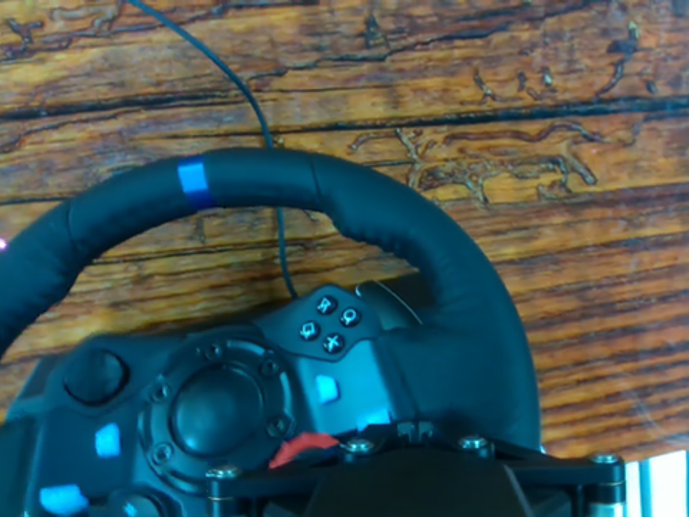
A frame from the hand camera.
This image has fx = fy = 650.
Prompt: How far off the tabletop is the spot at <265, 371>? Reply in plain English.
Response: It's 15.6 centimeters up.

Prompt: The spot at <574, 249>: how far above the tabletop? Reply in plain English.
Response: Its height is 0.0 centimeters.

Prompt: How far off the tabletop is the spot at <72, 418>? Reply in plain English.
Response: It's 16.6 centimeters up.

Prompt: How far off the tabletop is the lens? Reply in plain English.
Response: It's 43.4 centimeters up.

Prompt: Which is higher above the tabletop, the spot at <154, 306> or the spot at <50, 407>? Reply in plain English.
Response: It's the spot at <50, 407>.

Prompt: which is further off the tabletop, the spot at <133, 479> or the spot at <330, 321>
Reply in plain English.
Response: It's the spot at <133, 479>.

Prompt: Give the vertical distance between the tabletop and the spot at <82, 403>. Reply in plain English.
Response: Its height is 16.3 centimeters.

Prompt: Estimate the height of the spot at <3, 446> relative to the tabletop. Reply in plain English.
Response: Its height is 17.0 centimeters.

